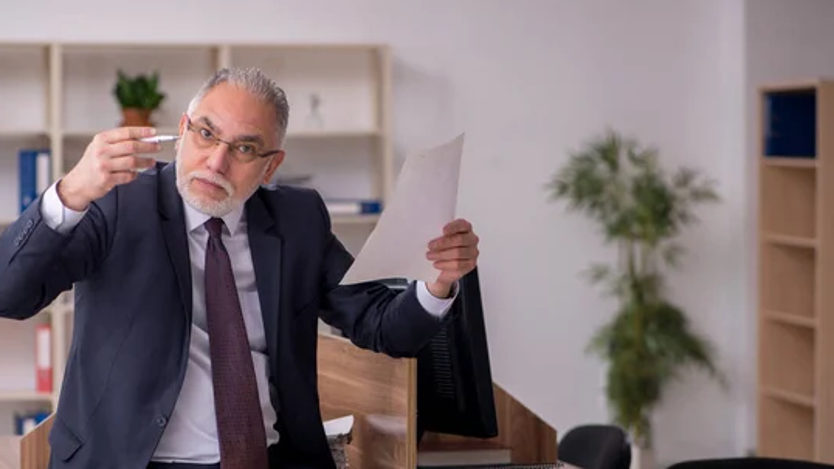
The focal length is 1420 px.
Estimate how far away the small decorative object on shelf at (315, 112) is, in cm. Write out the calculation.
Endpoints: (315, 92), (315, 127)
Actual size ≈ 18.2 cm
Size in pixels = 127 - 92 = 35 px
Depth = focal length · actual size / size in pixels = 1420 · 18.2 / 35 = 738.4 cm
